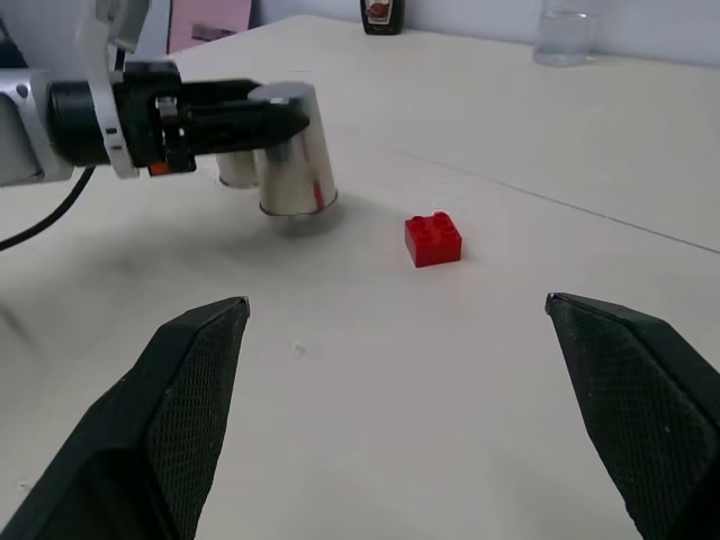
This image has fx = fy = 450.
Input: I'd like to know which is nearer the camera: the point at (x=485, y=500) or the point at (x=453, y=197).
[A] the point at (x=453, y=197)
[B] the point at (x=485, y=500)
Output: [B] the point at (x=485, y=500)
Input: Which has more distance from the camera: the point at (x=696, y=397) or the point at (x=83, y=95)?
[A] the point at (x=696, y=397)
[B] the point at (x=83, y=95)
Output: [B] the point at (x=83, y=95)
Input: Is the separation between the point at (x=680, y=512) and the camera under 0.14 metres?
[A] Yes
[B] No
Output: [A] Yes
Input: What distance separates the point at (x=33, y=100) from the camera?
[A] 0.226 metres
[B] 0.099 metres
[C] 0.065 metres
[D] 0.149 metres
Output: [A] 0.226 metres
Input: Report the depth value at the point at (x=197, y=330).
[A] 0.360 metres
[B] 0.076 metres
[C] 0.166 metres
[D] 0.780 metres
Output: [B] 0.076 metres
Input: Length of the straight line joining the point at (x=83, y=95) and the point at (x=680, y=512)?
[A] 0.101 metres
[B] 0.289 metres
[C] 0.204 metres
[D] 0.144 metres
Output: [B] 0.289 metres
